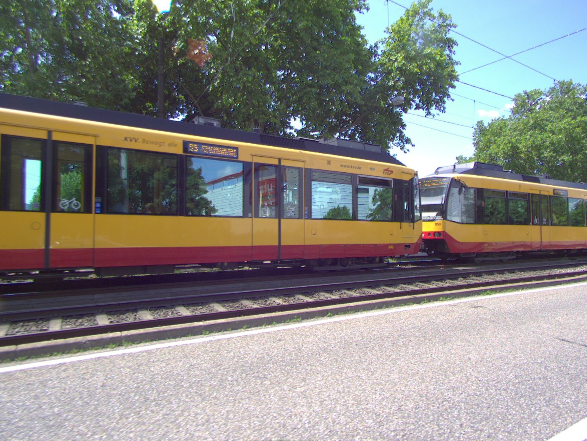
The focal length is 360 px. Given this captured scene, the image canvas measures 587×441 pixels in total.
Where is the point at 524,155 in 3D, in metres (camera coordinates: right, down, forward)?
(27.40, -7.42, 43.84)

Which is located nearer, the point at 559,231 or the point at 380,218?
the point at 380,218

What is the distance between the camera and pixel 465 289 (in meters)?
7.71

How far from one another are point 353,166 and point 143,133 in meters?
5.90

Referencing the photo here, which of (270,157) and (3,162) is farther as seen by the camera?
(270,157)

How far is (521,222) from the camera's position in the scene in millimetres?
15631

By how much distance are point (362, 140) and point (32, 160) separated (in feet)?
28.7

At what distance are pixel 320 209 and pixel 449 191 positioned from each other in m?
7.21

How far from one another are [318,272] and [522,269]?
776cm

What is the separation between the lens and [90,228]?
700cm

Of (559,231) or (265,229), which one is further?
(559,231)

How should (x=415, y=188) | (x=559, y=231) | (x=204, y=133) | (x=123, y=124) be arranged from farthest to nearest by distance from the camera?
(x=559, y=231) > (x=415, y=188) > (x=204, y=133) > (x=123, y=124)

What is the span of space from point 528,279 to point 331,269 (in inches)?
197

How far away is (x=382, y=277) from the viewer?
391 inches

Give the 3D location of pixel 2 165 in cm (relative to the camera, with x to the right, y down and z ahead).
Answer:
(-522, -95, 632)

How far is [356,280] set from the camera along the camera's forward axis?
9.38 m

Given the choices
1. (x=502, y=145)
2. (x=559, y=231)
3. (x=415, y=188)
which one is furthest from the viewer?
(x=502, y=145)

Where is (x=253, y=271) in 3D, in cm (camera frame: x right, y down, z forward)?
(-124, 151, 1115)

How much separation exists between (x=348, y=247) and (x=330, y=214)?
110 cm

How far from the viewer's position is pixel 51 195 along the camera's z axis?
6668mm

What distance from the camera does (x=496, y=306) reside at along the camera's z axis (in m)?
6.65

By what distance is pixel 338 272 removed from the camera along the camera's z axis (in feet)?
36.5

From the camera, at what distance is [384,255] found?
38.2 ft
